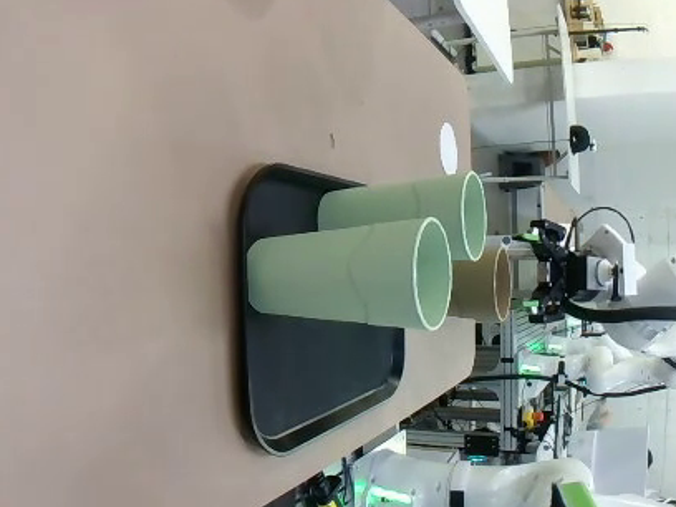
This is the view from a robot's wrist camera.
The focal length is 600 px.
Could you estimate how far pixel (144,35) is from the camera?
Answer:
about 39.2 centimetres
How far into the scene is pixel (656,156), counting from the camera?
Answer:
about 346.0 centimetres
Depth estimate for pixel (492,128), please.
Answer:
about 344.0 centimetres
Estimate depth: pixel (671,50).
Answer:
about 303.7 centimetres
